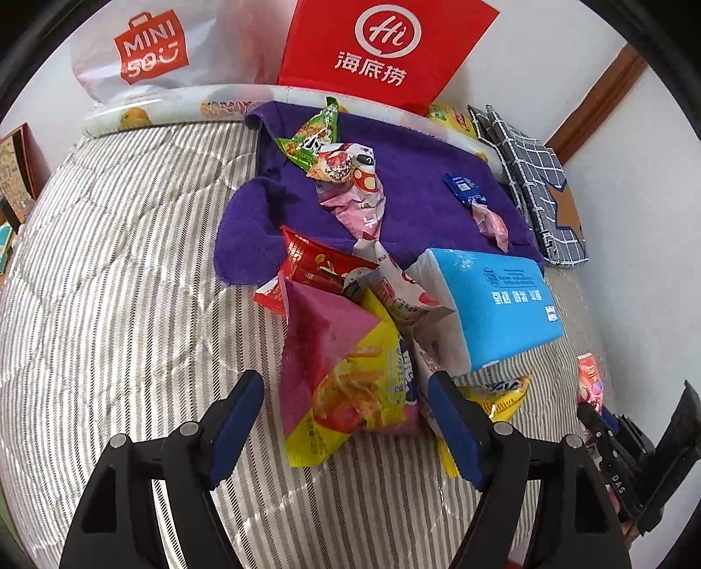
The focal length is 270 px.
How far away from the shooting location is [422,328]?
16.5 centimetres

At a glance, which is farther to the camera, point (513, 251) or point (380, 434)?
point (513, 251)

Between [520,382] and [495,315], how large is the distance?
5.0 centimetres

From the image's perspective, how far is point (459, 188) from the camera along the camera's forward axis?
300 millimetres

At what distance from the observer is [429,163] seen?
319 millimetres

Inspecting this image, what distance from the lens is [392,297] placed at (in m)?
0.150

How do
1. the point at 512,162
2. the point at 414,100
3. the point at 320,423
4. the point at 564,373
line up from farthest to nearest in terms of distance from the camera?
the point at 512,162
the point at 414,100
the point at 564,373
the point at 320,423

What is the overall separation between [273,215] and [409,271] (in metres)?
0.110

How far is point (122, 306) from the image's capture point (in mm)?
139

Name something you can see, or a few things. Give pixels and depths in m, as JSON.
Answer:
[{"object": "yellow chip bag", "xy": [351, 385], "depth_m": 0.121}]

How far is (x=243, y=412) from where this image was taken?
0.287 ft

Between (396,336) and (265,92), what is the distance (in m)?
0.292

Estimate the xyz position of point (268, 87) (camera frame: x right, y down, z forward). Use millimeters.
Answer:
(-87, -245, 222)

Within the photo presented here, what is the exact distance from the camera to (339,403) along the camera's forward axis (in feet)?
0.405

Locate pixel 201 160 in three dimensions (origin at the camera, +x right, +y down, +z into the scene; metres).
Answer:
(-0.145, -0.144, 0.213)

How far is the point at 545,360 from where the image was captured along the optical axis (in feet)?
0.847

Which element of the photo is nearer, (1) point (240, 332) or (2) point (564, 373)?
(1) point (240, 332)

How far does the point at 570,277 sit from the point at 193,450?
0.589m
